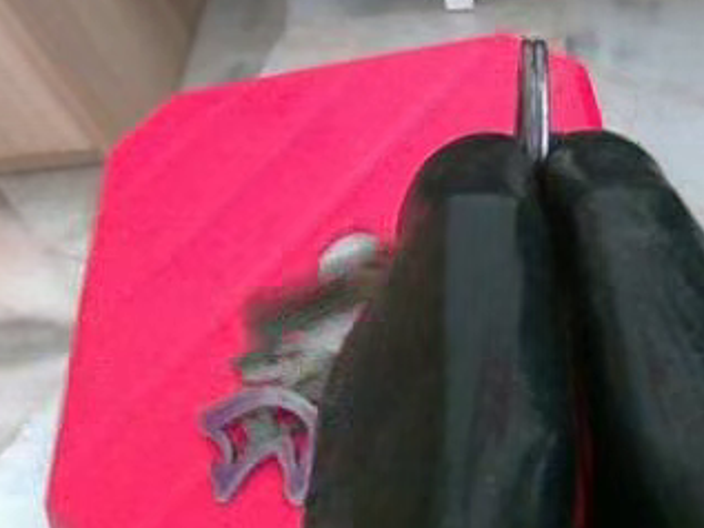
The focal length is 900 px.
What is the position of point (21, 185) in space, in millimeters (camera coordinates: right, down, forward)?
(-393, -98, 1149)

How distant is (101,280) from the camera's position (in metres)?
0.457

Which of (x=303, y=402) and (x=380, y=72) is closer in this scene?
(x=303, y=402)

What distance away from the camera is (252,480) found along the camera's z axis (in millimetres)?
371

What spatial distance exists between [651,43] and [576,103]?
665 mm

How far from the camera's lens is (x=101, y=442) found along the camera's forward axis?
0.406 meters

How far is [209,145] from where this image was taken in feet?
1.596

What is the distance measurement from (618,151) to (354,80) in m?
0.416

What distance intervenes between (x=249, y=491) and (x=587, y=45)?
2.740ft

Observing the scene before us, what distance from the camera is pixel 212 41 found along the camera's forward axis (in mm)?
1221

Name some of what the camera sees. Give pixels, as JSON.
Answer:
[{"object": "thin metal ring", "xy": [536, 98]}]

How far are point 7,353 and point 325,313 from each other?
2.323 ft

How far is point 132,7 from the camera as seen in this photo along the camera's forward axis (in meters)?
1.059

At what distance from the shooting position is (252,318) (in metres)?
0.415

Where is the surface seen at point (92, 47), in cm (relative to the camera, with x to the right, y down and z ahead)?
(-27.1, -23.0, 98.0)

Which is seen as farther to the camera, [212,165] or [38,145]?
[38,145]

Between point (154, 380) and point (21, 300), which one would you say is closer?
point (154, 380)

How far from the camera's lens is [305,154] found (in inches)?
18.27
